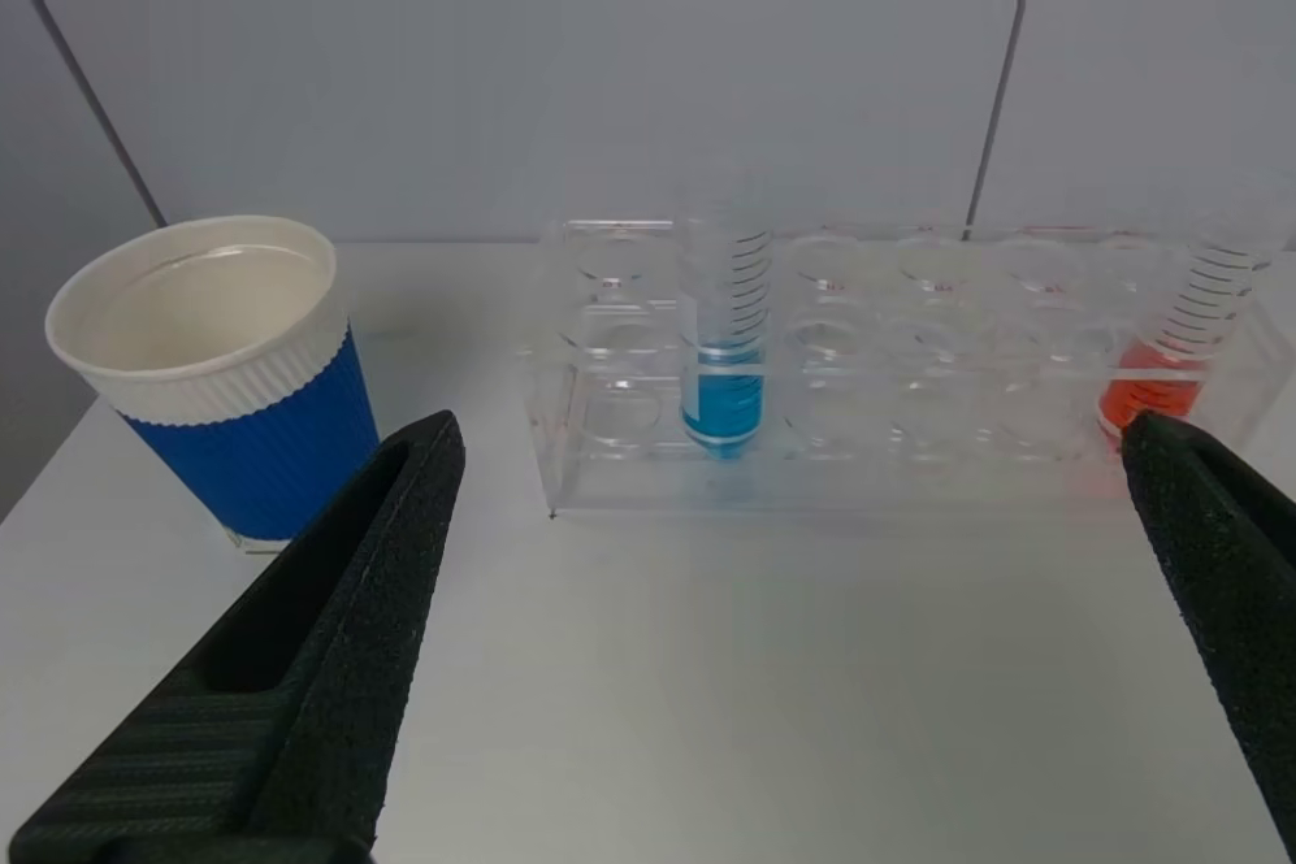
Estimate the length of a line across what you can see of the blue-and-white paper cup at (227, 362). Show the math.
Real span ≈ 8.1 cm
Endpoints: (146, 442), (335, 258)
Span in the image = √((335 − 146)² + (442 − 258)²) = 264 px
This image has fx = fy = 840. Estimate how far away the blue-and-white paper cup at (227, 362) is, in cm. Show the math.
Distance = focal length × real span / span in the image = 840 × 8.1 / 264 = 25.8 cm
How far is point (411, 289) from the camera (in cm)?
43.6
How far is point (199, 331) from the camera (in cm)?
28.0
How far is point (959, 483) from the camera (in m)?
0.336
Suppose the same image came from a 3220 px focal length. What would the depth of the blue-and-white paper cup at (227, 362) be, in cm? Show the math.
Distance = focal length × real span / span in the image = 3220 × 8.1 / 264 = 98.8 cm
